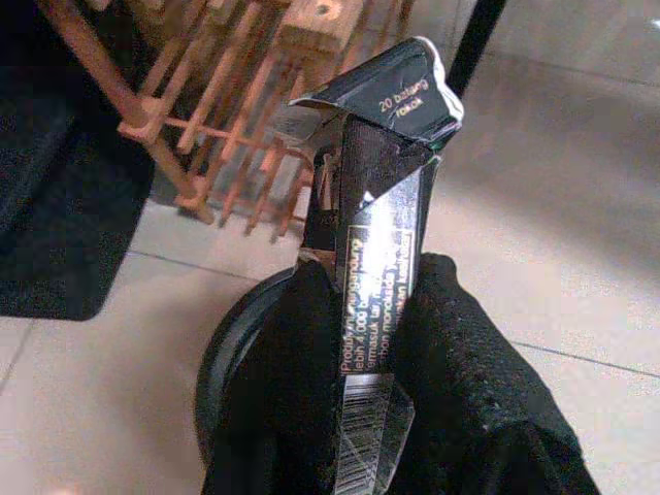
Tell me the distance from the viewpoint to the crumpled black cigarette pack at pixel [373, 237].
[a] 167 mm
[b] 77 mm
[b] 77 mm

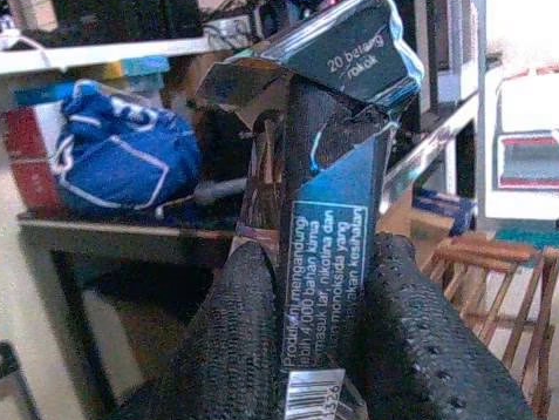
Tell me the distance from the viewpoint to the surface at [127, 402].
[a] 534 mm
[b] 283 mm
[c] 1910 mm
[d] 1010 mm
[d] 1010 mm

